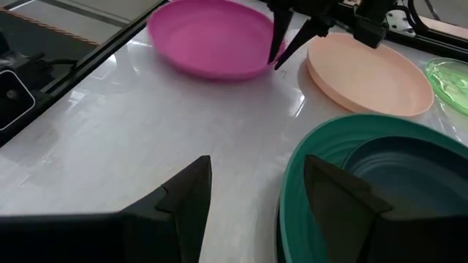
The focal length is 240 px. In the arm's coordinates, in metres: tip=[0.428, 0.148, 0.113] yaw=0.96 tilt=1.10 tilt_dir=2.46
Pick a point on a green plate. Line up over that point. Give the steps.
Green plate: pixel (330, 142)
Spot straight below the gripper: (227, 246)
Gap right in the picture: about 0.098 m
Gap up in the picture: about 0.094 m
Picture right, in the arm's axes = (cos(yaw), sin(yaw)) = (cos(0.96), sin(0.96)) = (0.574, 0.819)
Picture up, in the arm's axes = (-sin(yaw), cos(yaw)) = (-0.819, 0.574)
Move = gap right * picture right + gap up * picture up = 0.098 * (0.574, 0.819) + 0.094 * (-0.819, 0.574) = (-0.021, 0.134) m
Target = tip + move = (0.428, 0.148) + (-0.021, 0.134) = (0.407, 0.282) m
Distance to move = sqrt((-0.021)^2 + 0.134^2) = 0.136 m
Lined up already (within 0.02 m)? 0.136 >= 0.02, so no
